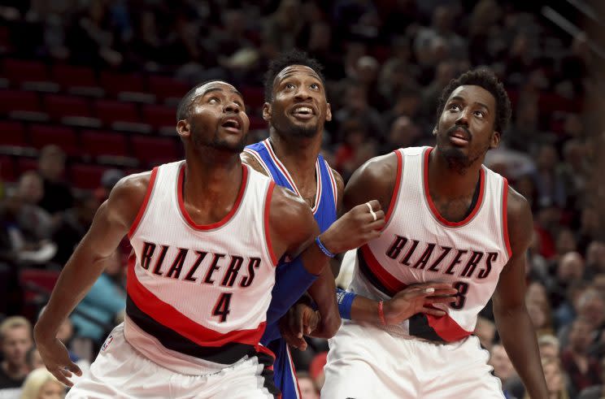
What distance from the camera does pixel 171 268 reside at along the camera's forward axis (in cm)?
720

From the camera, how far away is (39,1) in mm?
25656

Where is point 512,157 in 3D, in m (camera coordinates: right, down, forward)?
(2.45, -0.49, 21.28)

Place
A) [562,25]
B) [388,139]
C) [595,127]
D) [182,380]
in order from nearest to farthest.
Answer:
1. [182,380]
2. [388,139]
3. [595,127]
4. [562,25]

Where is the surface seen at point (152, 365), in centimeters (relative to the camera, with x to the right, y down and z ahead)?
(-60, 67, 733)

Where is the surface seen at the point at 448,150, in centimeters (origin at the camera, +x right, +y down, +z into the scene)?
(65, -22, 815)

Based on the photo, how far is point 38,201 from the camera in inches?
677

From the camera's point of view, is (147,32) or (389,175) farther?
(147,32)

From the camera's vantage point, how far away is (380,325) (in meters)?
8.30

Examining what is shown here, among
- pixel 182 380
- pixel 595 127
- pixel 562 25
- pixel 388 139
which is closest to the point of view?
pixel 182 380

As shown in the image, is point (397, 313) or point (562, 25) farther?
point (562, 25)

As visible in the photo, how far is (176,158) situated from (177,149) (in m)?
0.18

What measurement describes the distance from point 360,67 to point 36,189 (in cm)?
628

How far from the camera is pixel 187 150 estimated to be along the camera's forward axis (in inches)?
296

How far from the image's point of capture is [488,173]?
27.9ft

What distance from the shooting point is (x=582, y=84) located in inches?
1048

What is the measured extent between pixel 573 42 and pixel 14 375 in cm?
1687

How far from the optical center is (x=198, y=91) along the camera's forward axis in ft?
24.8

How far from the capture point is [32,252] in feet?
52.8

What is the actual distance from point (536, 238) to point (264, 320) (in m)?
12.4

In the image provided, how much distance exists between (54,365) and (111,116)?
1412cm

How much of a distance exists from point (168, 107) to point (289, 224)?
15.0 m

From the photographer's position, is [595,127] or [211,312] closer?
[211,312]
